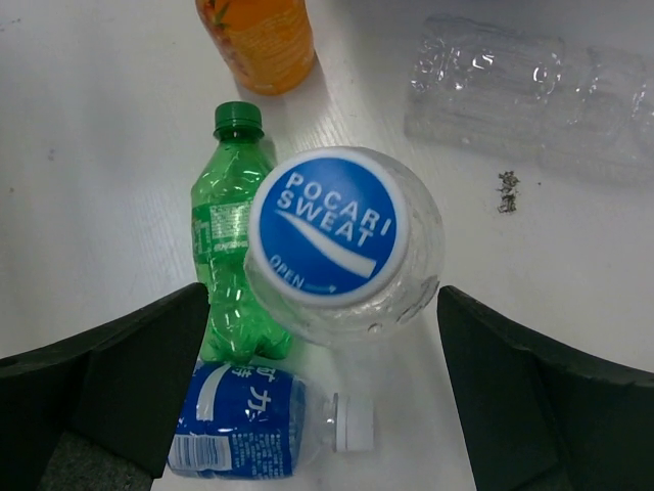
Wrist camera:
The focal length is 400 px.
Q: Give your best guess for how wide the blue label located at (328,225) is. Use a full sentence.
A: Edge to edge, the blue label located at (328,225) spans 0.024 m.
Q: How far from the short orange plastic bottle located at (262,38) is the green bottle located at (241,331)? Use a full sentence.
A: The green bottle located at (241,331) and the short orange plastic bottle located at (262,38) are 0.169 m apart.
